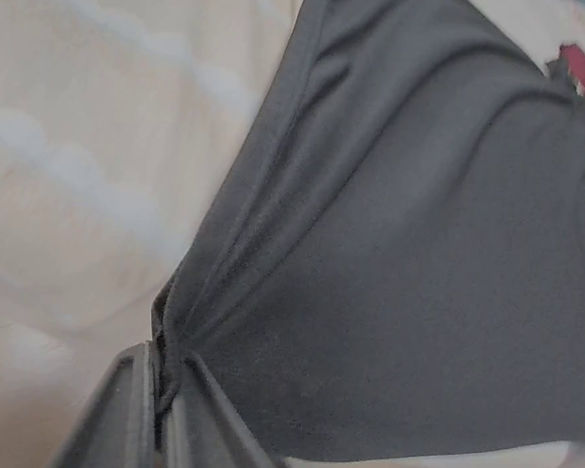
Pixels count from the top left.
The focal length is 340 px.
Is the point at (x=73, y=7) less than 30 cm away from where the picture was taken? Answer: yep
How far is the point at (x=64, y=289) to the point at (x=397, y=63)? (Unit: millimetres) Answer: My estimate is 227 mm.
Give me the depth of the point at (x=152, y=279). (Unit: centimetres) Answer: 12.0 cm, roughly.
